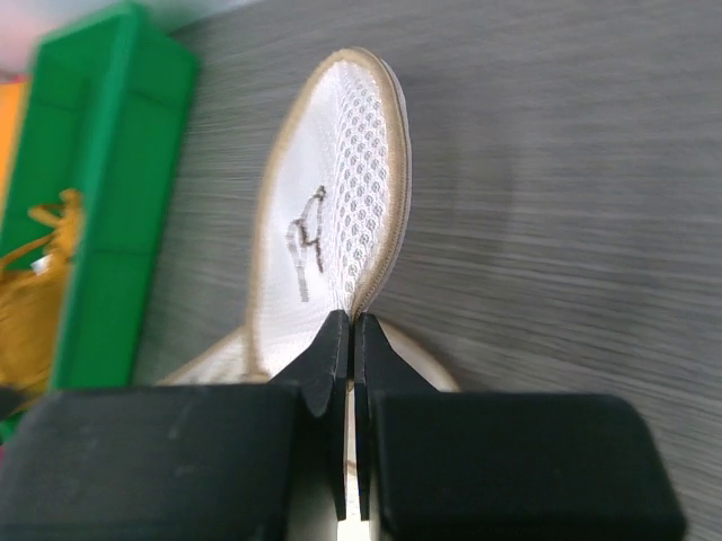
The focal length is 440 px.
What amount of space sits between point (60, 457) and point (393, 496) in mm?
24

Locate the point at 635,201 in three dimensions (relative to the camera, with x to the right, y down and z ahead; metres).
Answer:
(0.098, -0.025, 0.158)

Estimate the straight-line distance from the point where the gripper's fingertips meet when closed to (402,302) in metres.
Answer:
0.068

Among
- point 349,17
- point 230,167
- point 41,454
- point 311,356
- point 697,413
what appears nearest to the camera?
point 41,454

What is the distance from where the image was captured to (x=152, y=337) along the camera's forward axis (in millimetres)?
358

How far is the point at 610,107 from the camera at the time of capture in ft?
0.545

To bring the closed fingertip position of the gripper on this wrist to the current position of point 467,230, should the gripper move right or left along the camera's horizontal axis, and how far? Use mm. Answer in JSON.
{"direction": "right", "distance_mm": 50}

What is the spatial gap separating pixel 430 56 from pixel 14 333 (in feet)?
1.363

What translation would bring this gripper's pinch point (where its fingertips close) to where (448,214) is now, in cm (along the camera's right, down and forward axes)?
(4.2, -4.4, 5.5)

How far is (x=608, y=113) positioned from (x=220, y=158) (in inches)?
10.06

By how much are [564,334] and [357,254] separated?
0.291 feet

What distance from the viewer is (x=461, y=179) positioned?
0.202 metres

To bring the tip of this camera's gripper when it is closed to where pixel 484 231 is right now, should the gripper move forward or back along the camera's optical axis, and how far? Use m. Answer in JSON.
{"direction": "forward", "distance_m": 0.043}

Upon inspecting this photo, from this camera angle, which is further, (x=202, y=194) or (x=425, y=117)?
(x=202, y=194)

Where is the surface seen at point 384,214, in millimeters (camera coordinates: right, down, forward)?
(7, -17, 135)

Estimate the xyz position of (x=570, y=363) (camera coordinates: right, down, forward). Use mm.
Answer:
(78, 35, 165)

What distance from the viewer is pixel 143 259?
1.163 ft

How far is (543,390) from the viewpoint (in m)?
0.170

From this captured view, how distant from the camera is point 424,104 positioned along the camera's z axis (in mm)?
219

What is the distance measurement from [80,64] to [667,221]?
0.548 meters

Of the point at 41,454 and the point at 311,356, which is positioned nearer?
the point at 41,454

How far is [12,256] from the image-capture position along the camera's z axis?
46.2 centimetres

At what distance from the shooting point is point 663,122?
0.509 feet

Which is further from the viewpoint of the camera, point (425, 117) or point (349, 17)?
point (349, 17)

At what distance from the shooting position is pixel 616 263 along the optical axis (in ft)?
0.523

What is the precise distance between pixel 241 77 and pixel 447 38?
0.553 ft

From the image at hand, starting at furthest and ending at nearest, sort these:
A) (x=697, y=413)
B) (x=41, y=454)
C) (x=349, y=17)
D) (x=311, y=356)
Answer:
(x=349, y=17)
(x=697, y=413)
(x=311, y=356)
(x=41, y=454)
